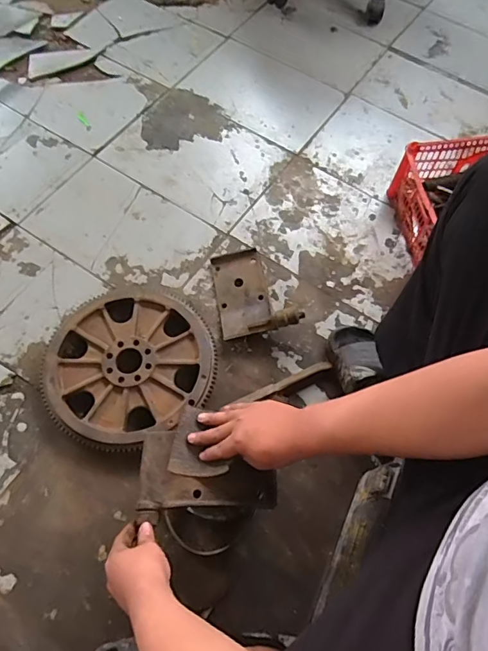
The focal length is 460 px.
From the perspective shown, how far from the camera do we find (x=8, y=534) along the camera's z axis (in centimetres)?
74.2

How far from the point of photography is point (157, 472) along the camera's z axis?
65.5 centimetres

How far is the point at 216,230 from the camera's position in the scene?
101.4 cm

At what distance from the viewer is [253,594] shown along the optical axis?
29.03 inches

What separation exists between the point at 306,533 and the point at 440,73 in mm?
1149

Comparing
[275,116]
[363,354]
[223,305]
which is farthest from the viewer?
[275,116]

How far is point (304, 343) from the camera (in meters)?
0.918

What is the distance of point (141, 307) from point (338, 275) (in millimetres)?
418

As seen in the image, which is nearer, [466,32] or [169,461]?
[169,461]

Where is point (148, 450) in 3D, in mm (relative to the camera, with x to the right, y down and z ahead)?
(-140, 183, 674)

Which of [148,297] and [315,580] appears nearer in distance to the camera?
[315,580]

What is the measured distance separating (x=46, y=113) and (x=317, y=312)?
798 mm

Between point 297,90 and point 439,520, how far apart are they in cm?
109.1

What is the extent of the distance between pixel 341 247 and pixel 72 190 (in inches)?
24.01

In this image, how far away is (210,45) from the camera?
1225mm

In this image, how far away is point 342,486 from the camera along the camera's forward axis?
79.5cm

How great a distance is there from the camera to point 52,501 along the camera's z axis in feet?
2.518

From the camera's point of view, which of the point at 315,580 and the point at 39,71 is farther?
the point at 39,71

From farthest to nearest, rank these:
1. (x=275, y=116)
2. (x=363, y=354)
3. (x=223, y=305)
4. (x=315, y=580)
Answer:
(x=275, y=116) > (x=223, y=305) > (x=363, y=354) > (x=315, y=580)

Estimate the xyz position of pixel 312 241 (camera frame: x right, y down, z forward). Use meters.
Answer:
(0.150, -0.186, 1.014)

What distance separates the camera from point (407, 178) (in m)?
0.988

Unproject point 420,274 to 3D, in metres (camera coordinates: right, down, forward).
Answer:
(0.239, -0.069, 0.626)

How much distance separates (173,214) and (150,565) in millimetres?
721
